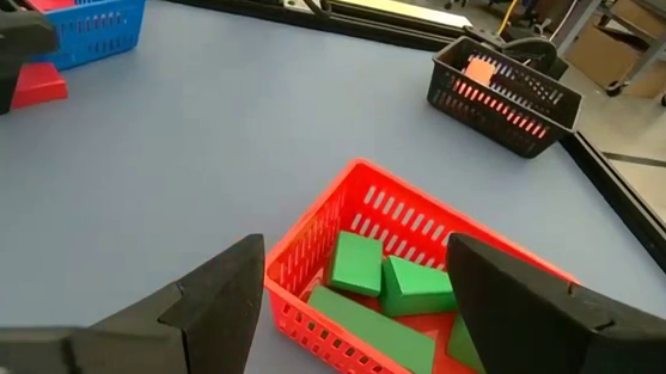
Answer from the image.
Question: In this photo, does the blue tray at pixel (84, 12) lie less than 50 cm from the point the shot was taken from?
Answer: yes

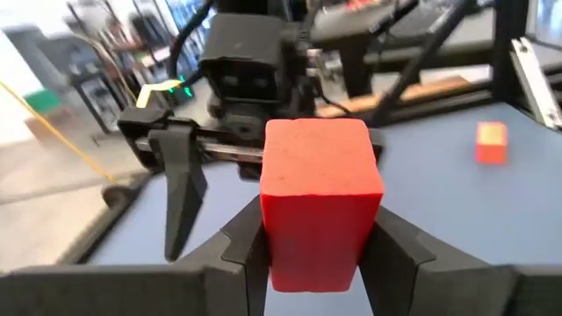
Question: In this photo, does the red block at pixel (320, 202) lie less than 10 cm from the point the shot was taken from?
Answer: yes

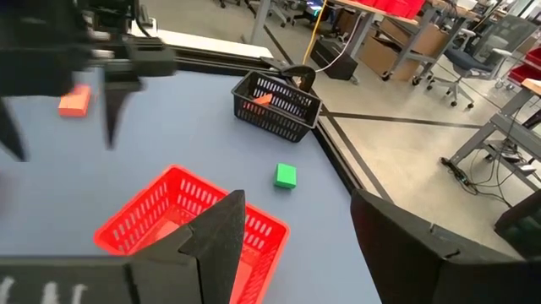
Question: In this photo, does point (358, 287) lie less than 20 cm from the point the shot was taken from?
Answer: no

